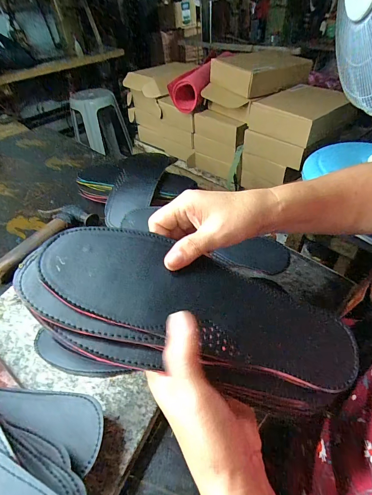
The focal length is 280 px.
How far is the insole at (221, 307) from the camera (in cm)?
23.3
